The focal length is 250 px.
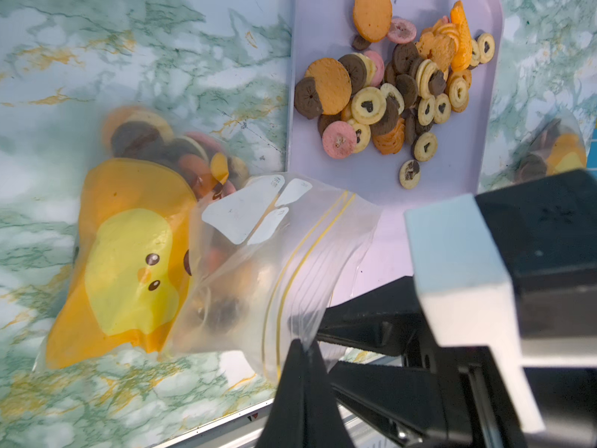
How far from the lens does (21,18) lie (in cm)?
14.2

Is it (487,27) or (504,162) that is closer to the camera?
(487,27)

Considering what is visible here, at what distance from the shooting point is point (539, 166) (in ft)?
1.147

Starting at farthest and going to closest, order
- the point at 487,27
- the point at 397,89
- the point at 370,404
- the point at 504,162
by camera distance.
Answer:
the point at 504,162 > the point at 487,27 > the point at 397,89 > the point at 370,404

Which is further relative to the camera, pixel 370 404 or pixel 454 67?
pixel 454 67

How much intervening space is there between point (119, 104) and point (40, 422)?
223mm

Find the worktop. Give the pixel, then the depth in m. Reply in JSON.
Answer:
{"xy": [6, 116], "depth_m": 0.148}

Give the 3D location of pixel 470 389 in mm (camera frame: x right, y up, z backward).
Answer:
(76, -68, -114)

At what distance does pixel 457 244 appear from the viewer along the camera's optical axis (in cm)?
7.7

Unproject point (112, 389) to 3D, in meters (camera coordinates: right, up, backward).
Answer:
(-0.149, -0.123, -0.208)

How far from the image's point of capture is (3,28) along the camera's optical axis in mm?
140

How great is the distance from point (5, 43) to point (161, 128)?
0.293ft

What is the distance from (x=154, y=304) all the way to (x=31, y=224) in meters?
0.097

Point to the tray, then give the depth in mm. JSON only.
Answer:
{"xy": [375, 174], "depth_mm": 273}

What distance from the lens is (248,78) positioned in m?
0.199

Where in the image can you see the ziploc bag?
[278,248]

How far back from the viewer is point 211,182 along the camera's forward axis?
0.164 meters

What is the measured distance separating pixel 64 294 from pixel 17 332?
0.110 ft

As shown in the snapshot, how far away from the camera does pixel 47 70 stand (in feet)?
0.494

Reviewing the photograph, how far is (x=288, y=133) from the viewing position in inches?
8.55
